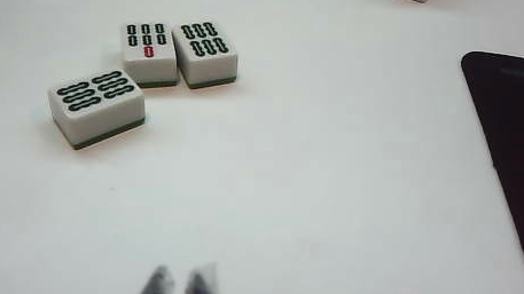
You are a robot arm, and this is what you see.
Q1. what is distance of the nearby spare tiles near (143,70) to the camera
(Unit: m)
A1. About 0.319 meters.

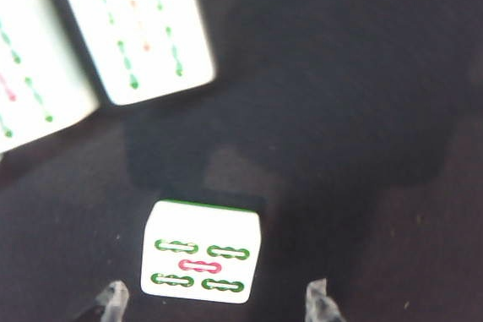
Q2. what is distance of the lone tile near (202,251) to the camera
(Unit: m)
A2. About 0.148 meters.

